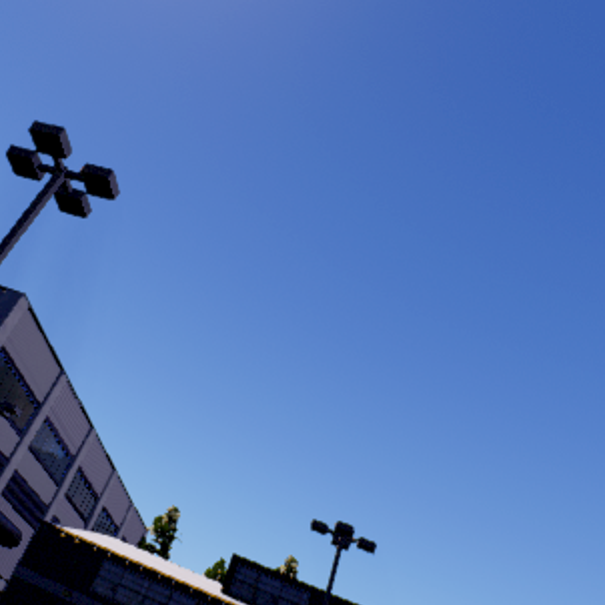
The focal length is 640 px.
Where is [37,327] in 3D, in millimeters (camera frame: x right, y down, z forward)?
(-14150, 1168, 32835)

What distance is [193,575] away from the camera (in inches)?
1591

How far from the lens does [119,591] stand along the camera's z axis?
32779 mm

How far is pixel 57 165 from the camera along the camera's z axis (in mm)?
12181

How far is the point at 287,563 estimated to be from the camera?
62.8m

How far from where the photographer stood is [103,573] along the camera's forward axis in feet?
109

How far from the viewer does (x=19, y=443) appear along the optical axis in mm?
34474

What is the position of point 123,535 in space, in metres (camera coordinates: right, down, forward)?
(-16.08, 19.85, 57.71)

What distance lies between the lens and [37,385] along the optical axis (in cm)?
3471

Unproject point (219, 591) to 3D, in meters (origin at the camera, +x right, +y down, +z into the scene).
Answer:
(-4.74, 14.96, 36.11)

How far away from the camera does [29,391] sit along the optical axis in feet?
112

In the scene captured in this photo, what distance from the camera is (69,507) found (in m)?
44.2
